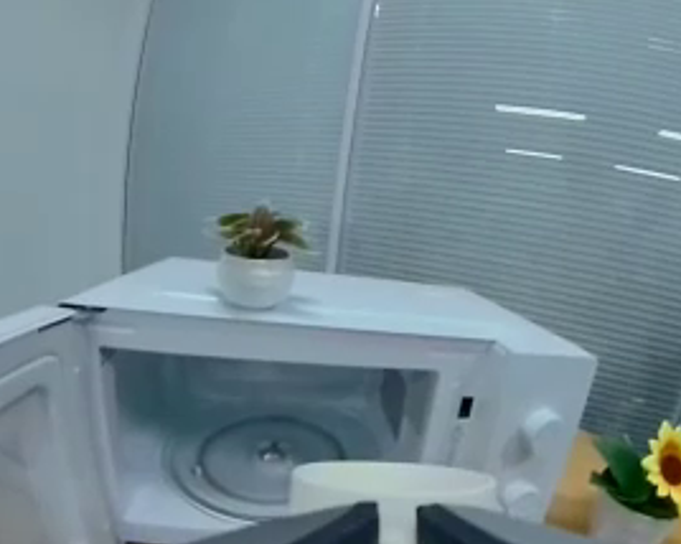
Find the depth of pixel (54, 298).
Options: 1498 millimetres | 5454 millimetres | 2858 millimetres
Answer: 1498 millimetres
From where the camera is, is pixel (438, 364) the more distant one compared to pixel (130, 176)?
Options: Yes | No
Answer: No
Could you tell me how far apart pixel (54, 298) and pixel (130, 176) really are?
Options: 921 millimetres | 616 millimetres
Answer: 616 millimetres
Depth estimate for pixel (265, 334), please.
Options: 288 millimetres | 553 millimetres | 150 millimetres
Answer: 288 millimetres
